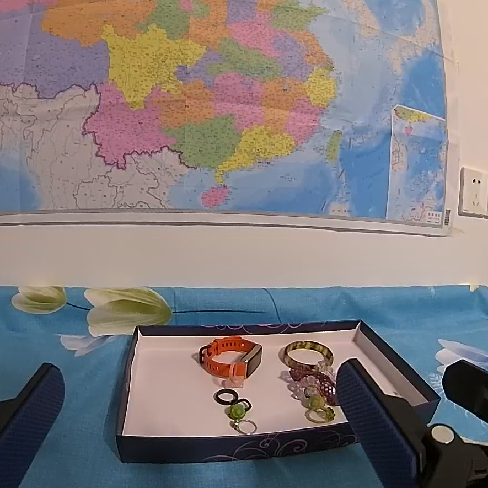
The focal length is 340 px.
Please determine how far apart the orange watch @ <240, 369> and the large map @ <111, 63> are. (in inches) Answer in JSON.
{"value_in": 16.7}
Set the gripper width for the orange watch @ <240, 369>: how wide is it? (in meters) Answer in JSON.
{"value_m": 0.067}
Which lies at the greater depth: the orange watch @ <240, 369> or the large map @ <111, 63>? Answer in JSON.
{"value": "large map"}
